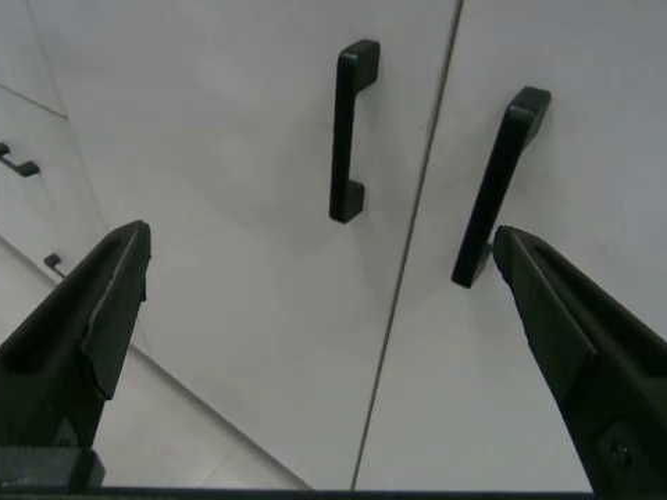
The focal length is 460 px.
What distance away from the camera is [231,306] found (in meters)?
0.47

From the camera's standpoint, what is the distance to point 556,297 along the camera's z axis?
101 mm

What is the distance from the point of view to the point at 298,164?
1.020 feet

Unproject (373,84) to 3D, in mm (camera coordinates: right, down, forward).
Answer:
(21, -90, 249)

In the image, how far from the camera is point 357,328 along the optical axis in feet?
1.23

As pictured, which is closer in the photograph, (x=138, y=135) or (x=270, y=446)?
(x=138, y=135)

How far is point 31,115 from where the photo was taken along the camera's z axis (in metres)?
0.52

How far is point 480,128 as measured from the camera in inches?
9.08

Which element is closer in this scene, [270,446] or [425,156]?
[425,156]

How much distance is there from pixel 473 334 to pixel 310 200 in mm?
141

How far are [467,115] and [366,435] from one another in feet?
1.14

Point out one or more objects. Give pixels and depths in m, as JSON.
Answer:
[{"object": "paired door handles", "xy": [343, 132], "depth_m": 0.248}]

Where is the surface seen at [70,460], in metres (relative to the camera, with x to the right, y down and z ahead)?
(-0.035, 0.028, 0.057)

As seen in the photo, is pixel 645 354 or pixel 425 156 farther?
pixel 425 156

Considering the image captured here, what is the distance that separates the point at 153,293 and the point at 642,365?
1.914 ft

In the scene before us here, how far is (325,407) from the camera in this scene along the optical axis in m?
0.48

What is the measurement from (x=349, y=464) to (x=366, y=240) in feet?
1.05

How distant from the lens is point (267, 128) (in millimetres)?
309
